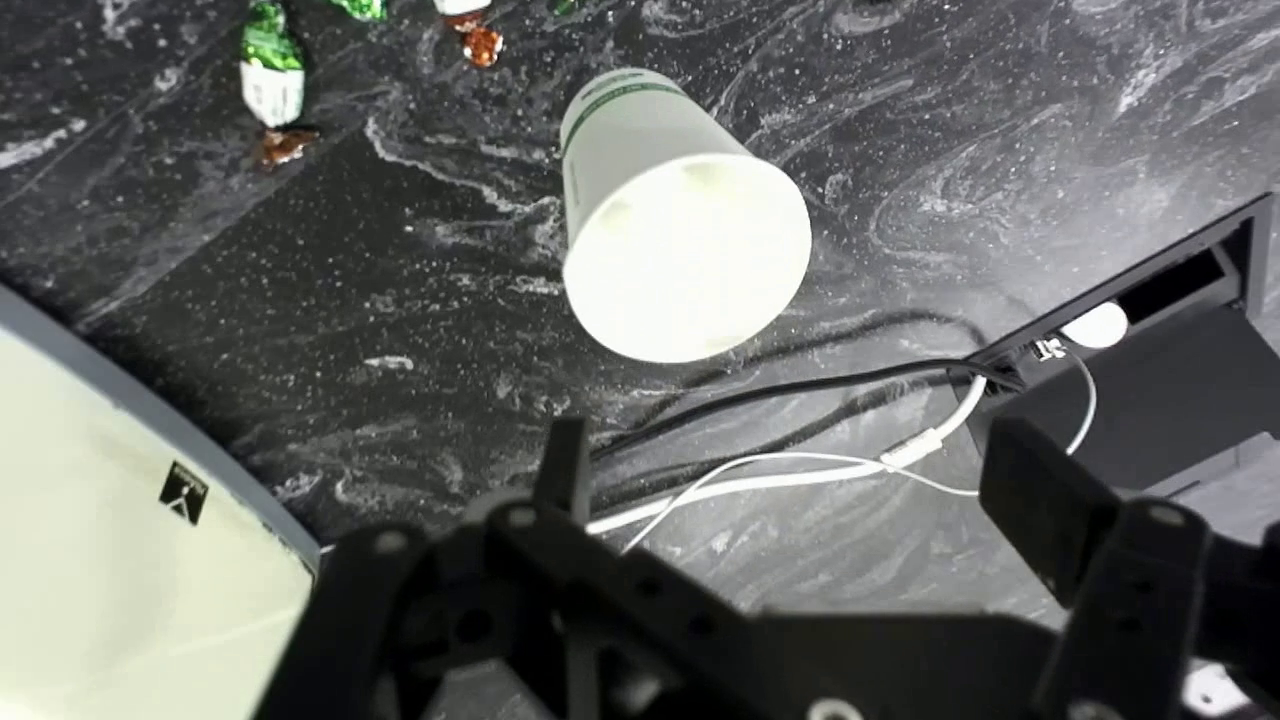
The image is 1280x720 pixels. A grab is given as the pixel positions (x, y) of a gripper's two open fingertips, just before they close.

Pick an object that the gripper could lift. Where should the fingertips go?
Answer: [[552, 274], [783, 152]]

